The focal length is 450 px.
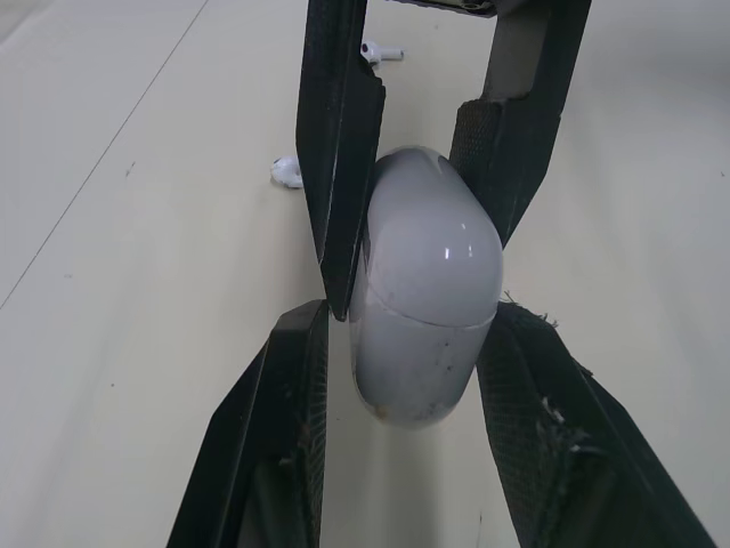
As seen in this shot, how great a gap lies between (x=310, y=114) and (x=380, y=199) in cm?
2.2

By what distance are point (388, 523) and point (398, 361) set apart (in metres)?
0.104

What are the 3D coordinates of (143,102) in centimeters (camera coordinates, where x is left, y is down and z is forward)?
(14.5, -11.3, 29.1)

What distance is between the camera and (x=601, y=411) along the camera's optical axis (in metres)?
0.062

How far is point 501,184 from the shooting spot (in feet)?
0.283

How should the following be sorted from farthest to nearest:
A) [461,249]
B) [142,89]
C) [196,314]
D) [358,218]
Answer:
[142,89] → [196,314] → [358,218] → [461,249]

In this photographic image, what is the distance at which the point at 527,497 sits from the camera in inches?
2.63

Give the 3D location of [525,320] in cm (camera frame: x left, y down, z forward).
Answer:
(-2.7, 0.7, 7.5)

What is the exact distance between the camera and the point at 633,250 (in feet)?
0.648

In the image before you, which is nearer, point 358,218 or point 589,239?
point 358,218

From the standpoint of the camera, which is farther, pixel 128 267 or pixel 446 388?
pixel 128 267

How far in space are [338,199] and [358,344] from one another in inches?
1.05

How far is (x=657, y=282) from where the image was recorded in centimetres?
18.8

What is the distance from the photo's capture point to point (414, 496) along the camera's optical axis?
15.0cm

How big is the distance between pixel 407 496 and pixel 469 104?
0.124m

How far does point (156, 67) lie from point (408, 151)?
0.296 meters

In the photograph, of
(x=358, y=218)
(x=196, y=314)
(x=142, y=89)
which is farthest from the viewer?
(x=142, y=89)

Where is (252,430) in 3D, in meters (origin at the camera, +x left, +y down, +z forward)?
(0.015, 0.021, 0.062)

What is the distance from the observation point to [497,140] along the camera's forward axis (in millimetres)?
84

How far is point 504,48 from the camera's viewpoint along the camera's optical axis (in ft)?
0.302

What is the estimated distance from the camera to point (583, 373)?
6.8cm

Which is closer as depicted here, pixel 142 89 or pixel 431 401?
pixel 431 401
